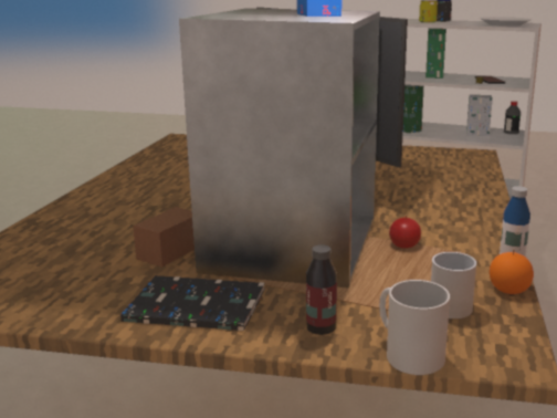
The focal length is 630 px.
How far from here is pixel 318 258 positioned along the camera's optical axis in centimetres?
102.1

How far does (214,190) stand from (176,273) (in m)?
0.20

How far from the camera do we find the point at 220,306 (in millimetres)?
1132

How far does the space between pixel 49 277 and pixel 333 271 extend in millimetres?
598

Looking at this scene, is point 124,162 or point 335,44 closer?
point 335,44

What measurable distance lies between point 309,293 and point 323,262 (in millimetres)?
58

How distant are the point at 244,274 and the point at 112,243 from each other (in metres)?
0.35

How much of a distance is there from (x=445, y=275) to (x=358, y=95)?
0.52 m

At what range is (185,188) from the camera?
1.78m

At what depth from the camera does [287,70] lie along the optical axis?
108.6 centimetres

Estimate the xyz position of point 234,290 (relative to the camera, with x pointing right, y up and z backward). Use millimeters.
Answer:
(-79, -150, -1187)

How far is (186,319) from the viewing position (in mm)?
1098

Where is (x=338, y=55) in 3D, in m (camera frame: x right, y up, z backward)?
(0.102, 0.259, -1.053)

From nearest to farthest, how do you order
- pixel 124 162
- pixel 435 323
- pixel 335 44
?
pixel 435 323
pixel 335 44
pixel 124 162

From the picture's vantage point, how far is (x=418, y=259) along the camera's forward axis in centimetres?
130.9

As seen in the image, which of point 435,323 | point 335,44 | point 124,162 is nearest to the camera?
point 435,323

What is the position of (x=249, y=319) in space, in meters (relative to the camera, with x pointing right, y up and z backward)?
(-0.050, -0.190, -1.113)

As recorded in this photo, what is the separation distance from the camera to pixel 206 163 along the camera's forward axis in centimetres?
119.2

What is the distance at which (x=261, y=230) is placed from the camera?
121.0cm

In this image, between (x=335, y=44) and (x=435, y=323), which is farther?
(x=335, y=44)

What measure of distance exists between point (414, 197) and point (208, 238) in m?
0.66

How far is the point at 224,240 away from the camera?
1239 mm
